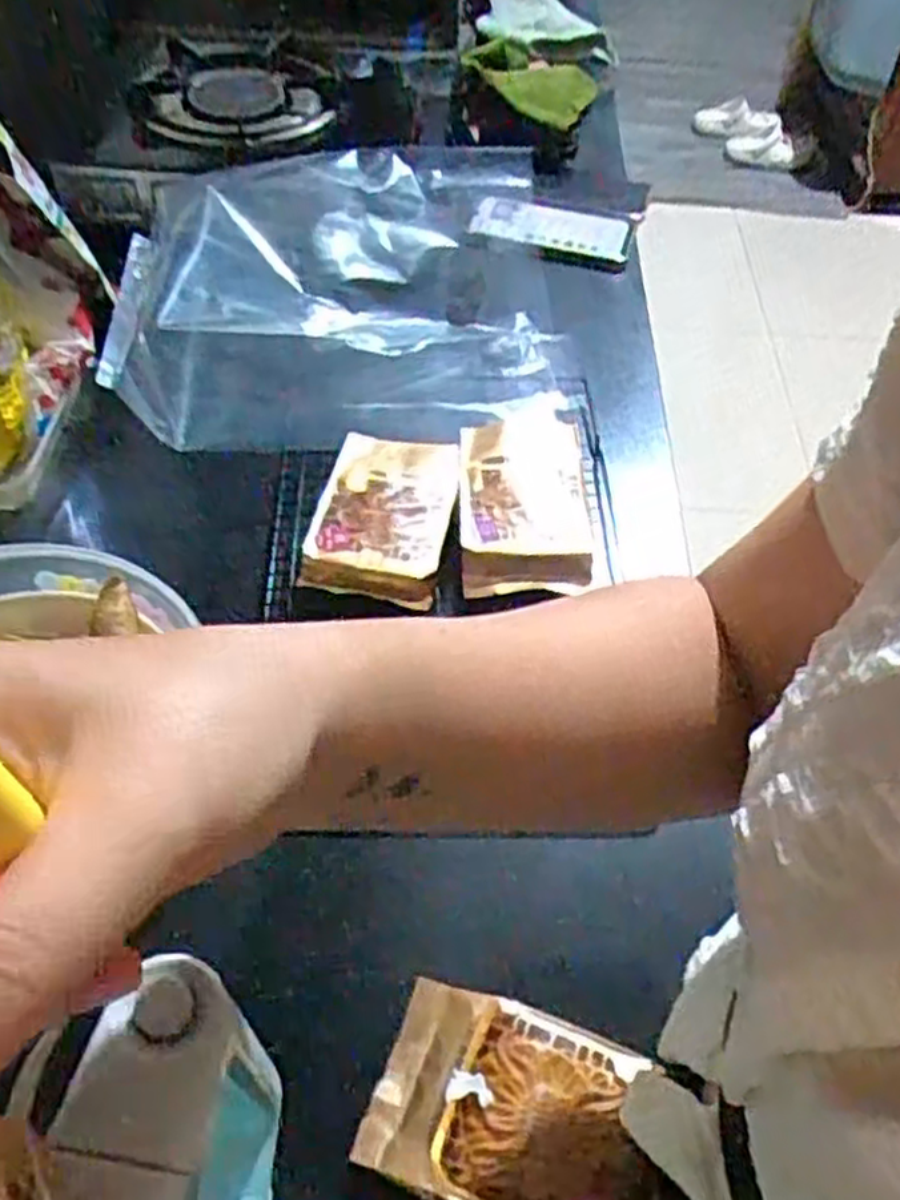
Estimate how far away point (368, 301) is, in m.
0.747
